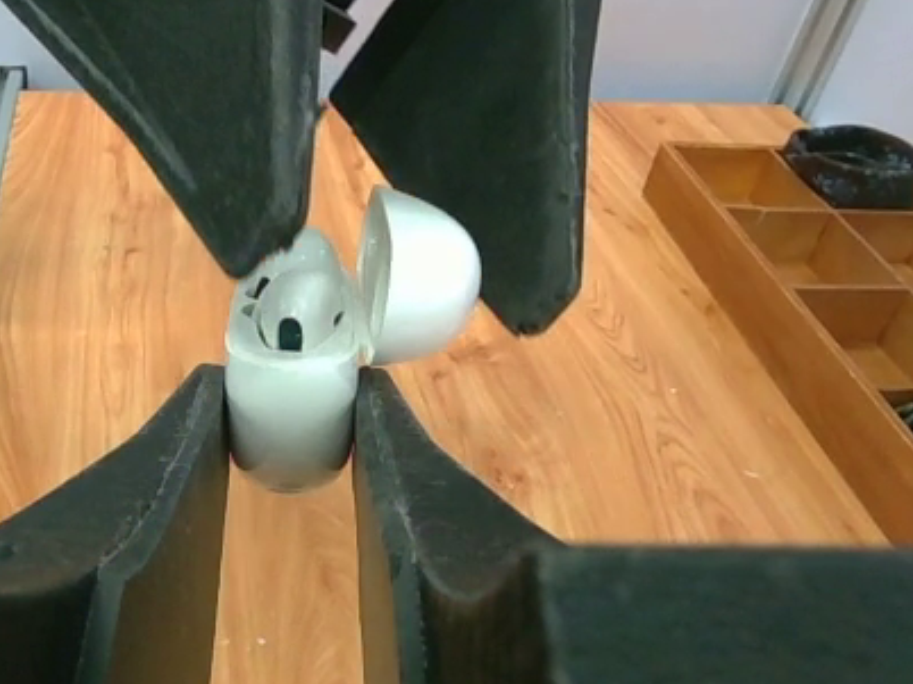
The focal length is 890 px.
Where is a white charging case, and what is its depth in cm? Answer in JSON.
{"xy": [305, 323], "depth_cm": 12.7}
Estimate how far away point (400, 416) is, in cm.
11.9
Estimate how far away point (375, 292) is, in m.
0.132
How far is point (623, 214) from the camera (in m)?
0.661
